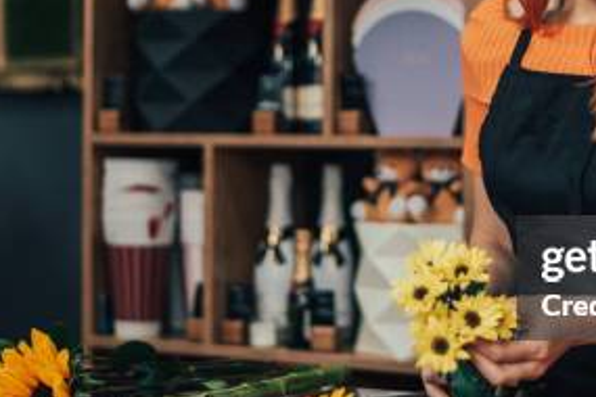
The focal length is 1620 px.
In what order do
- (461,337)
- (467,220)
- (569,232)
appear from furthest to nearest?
(467,220) > (569,232) > (461,337)

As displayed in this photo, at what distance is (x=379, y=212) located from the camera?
3.62 m

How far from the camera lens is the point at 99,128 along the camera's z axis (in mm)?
3957

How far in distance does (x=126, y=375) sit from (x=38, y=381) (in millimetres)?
302

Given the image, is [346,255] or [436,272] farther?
[346,255]

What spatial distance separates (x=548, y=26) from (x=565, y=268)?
0.39m

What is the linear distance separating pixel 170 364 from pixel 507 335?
2.25 ft

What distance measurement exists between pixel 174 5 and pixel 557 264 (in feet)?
6.25

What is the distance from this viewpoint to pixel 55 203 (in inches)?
186

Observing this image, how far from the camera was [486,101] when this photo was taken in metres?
2.46

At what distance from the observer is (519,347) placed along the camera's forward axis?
1.50m

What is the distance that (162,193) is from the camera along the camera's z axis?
3.91 metres

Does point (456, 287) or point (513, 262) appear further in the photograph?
point (513, 262)

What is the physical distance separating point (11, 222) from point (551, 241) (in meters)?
2.79

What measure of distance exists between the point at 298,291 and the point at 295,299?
2 centimetres

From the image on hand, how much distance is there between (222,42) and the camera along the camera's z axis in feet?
12.6

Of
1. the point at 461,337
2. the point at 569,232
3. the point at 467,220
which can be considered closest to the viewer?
the point at 461,337

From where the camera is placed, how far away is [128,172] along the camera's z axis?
3.90m

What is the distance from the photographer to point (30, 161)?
4.76 meters

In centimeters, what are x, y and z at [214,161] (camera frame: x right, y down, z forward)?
(-19, -9, 379)

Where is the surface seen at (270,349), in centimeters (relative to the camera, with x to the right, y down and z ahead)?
(-6, 34, 372)

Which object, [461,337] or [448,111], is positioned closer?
[461,337]

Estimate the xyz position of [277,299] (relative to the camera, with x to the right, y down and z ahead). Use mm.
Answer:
(-48, 234, 3780)
